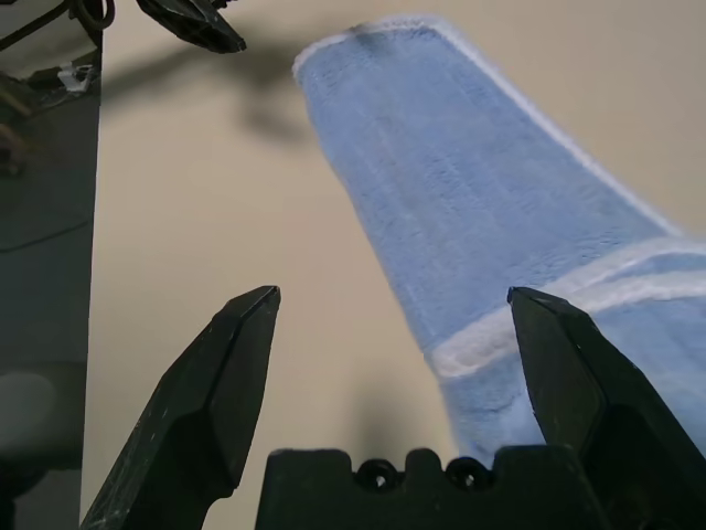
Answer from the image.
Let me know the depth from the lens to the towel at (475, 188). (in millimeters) 191 millimeters.
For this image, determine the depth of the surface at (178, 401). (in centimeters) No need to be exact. 7 centimeters.
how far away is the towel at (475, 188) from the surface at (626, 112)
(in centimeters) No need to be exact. 8 centimeters.
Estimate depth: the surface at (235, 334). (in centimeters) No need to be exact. 9 centimeters.
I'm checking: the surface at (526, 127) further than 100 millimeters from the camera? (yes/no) Yes.
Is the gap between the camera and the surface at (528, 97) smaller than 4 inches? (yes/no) No.
